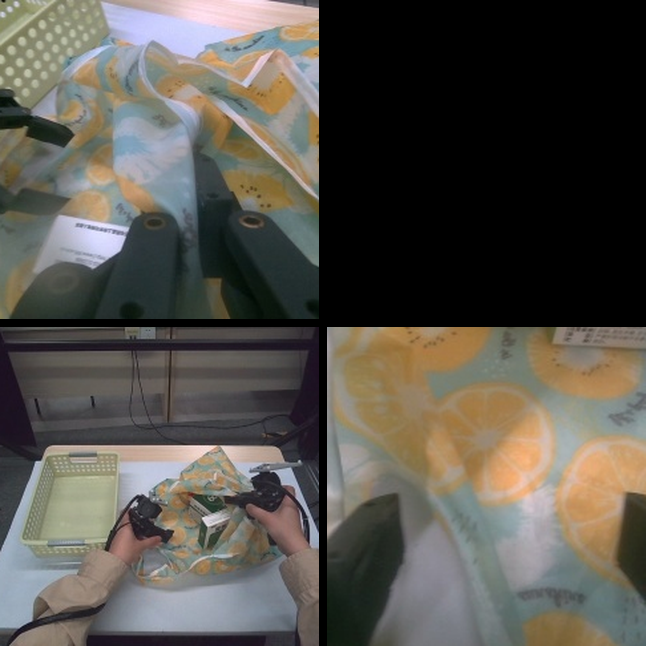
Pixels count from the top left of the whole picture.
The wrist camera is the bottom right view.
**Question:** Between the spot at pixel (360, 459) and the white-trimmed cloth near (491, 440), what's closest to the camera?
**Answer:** spot at pixel (360, 459)

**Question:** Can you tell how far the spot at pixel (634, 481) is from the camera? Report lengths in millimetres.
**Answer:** 120

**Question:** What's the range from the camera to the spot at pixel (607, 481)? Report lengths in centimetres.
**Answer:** 11.9

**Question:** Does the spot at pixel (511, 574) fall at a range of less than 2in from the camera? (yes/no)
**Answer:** no

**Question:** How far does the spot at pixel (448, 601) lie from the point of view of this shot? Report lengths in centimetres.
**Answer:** 10.3

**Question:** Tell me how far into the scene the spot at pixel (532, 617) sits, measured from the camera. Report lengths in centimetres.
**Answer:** 10.2

